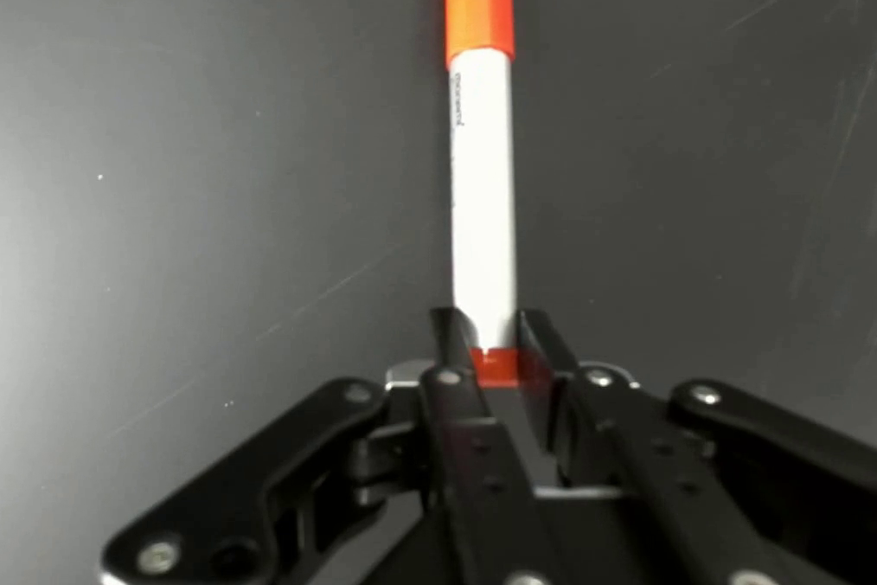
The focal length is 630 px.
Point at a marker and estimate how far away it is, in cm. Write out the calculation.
Location: (495, 297)
Opposite edges: (452, 177), (512, 176)
Apparent span = sqrt((512 - 452)^2 + (177 - 176)^2) = 60 px
Actual span: about 1.7 cm
Depth = focal length * actual span / apparent span = 630 * 1.7 / 60 = 17.9 cm
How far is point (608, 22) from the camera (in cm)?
20.3
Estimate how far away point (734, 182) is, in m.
0.212
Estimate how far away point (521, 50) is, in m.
0.202
